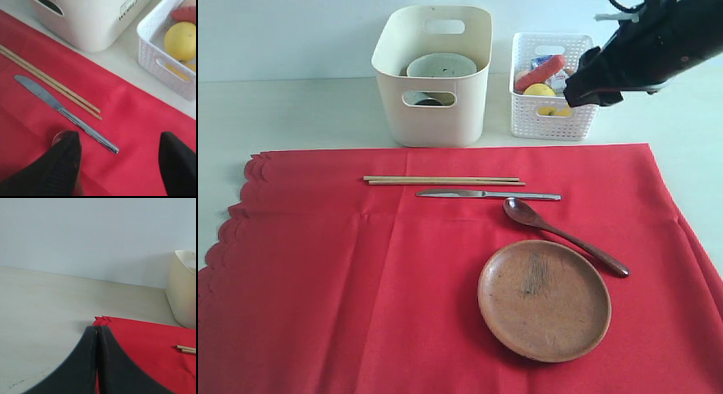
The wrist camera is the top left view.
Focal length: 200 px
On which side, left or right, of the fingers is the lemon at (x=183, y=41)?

Right.

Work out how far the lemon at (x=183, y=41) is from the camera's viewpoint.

~0.304 meters.

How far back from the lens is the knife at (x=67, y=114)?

~0.313 meters.

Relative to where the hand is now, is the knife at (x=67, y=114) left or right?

Left.

